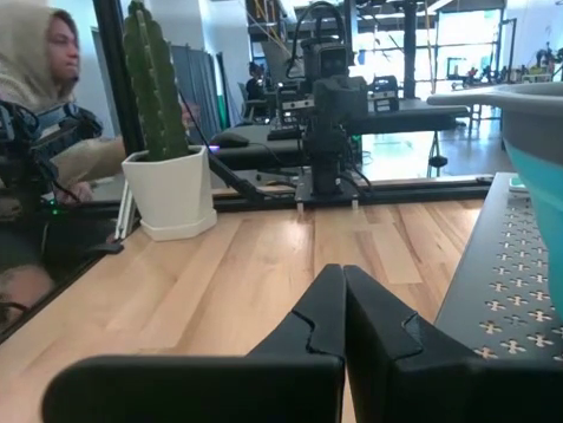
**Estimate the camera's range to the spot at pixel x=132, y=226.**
73.8cm

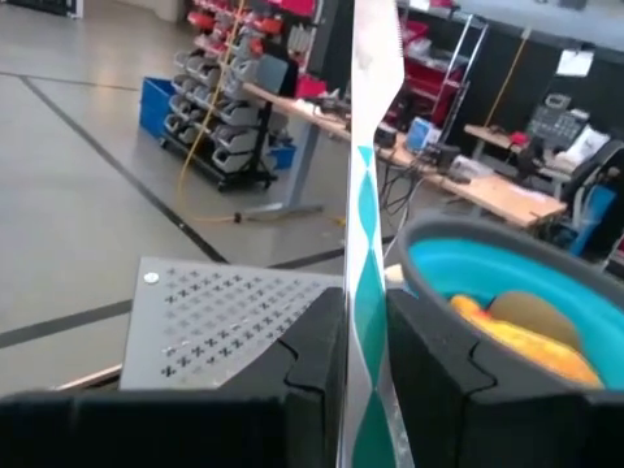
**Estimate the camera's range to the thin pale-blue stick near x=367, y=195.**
11.6cm

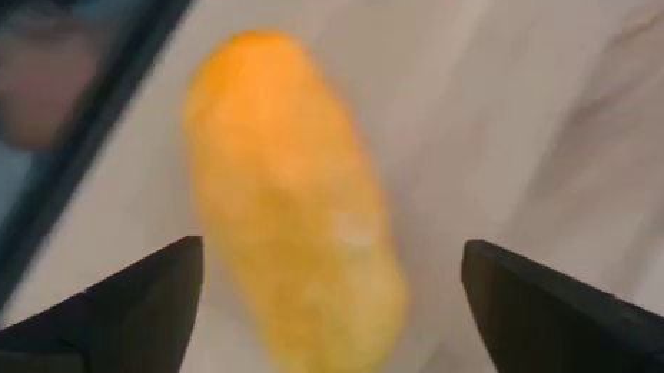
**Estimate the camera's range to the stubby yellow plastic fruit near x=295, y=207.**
13.3cm

